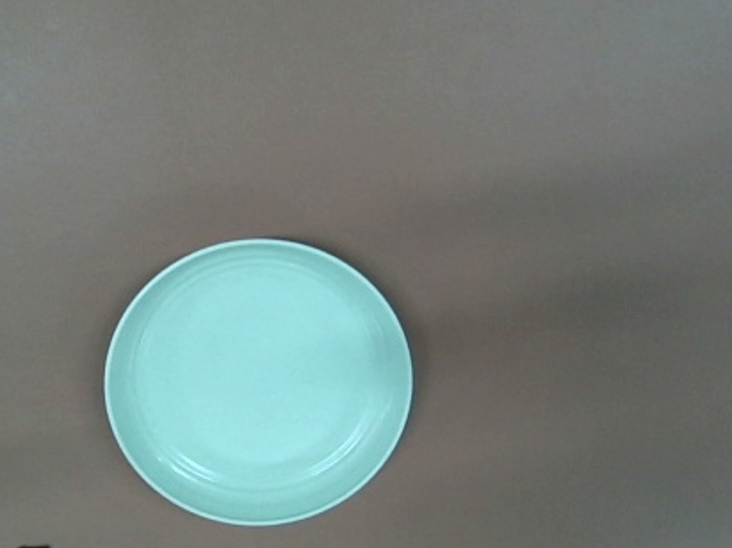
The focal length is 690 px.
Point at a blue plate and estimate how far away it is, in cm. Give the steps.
Location: (259, 362)
Endpoints: (105, 381), (412, 381)
Apparent size = 412 - 105 = 307 px
Physical size ~ 19.8 cm
Depth = focal length * physical size / apparent size = 690 * 19.8 / 307 = 44.5 cm
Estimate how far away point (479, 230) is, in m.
0.45
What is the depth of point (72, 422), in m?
0.47
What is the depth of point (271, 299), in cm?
45.4
